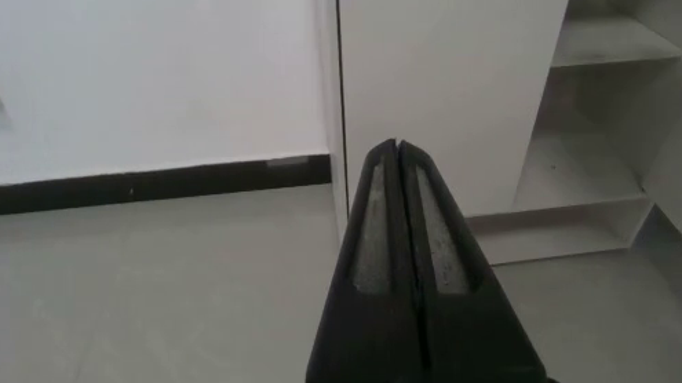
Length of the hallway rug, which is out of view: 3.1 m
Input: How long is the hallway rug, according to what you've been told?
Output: The hallway rug is 3.1 m long.
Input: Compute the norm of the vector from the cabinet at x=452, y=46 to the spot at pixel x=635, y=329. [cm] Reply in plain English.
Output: I get 47.8cm.
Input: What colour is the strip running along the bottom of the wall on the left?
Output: Black
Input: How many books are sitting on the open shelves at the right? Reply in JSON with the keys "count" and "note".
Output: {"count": 0, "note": "There are no books in view; the visible parts of the open shelves look empty."}
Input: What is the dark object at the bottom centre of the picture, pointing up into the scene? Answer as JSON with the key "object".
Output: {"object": "your gripper"}
